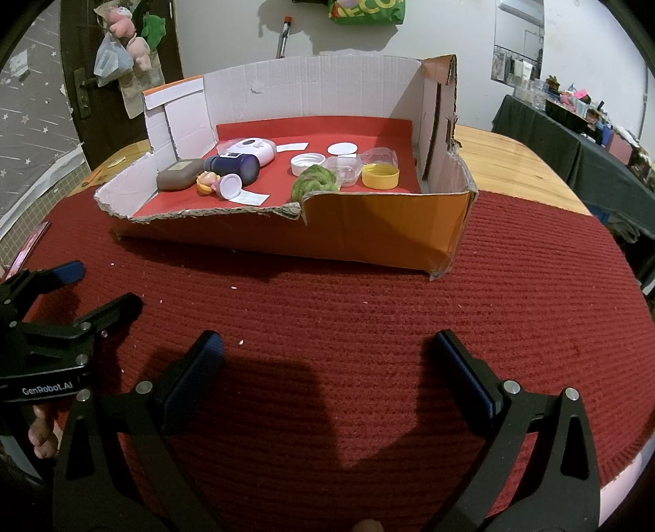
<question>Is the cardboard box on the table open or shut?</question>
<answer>Open</answer>
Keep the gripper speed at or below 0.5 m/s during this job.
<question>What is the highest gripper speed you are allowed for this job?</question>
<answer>The highest allowed gripper speed is 0.5 m/s.</answer>
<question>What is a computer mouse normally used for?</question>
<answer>It is used to move a pointer and click on things on a computer screen.</answer>
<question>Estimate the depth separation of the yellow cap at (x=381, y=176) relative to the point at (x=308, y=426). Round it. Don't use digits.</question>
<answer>ten centimetres</answer>
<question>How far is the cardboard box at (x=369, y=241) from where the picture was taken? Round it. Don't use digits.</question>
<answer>twelve centimetres</answer>
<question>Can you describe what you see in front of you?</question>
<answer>Black gripper jaws reach over a table with a ribbed red cloth, where an open cardboard box holds an assortment of small items, with more clutter around the room behind.</answer>
